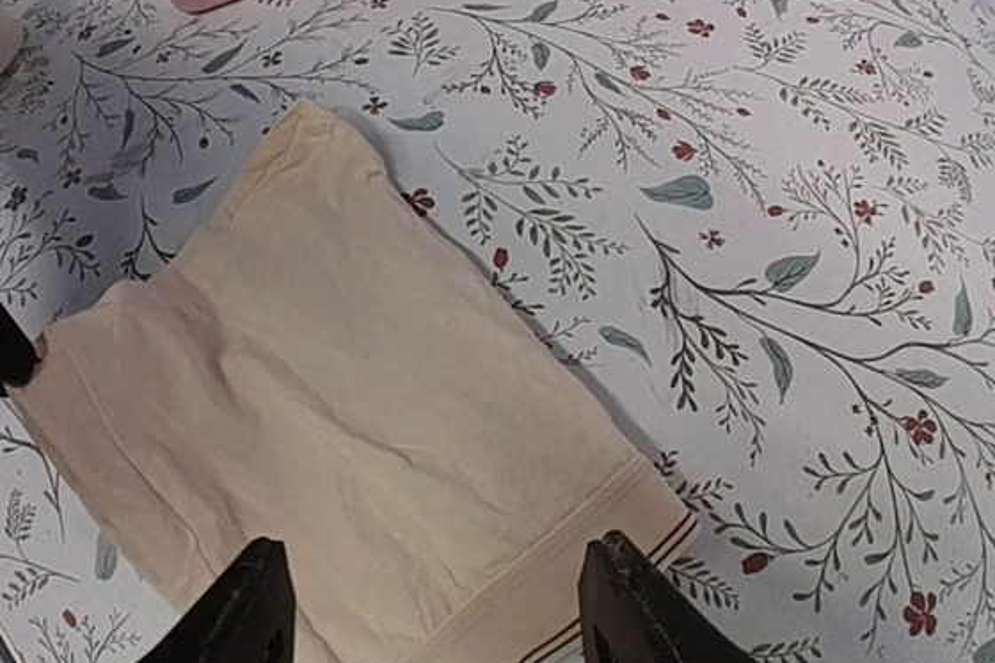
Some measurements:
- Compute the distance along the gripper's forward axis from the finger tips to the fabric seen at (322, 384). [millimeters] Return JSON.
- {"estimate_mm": 124}
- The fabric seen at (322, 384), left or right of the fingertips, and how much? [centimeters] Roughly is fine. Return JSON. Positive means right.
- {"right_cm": -4}
